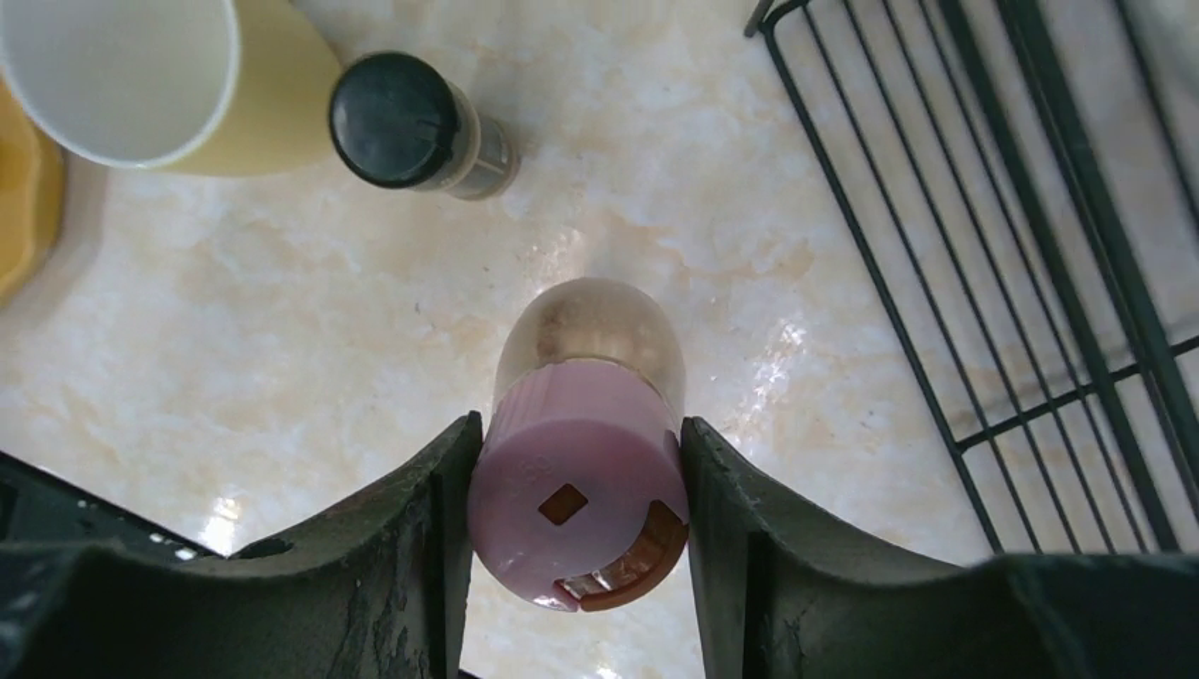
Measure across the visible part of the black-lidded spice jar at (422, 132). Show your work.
True size ≈ 3.9 cm
Endpoints: (379, 185), (458, 90)
Apparent size = sqrt((458 - 379)^2 + (185 - 90)^2) = 124 px
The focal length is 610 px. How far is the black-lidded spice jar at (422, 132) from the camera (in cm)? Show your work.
Depth = focal length * true size / apparent size = 610 * 3.9 / 124 = 19.2 cm
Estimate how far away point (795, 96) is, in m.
0.268
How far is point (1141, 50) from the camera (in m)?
0.260
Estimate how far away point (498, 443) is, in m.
0.119
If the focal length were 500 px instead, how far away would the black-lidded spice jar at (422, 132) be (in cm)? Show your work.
Depth = focal length * true size / apparent size = 500 * 3.9 / 124 = 15.7 cm
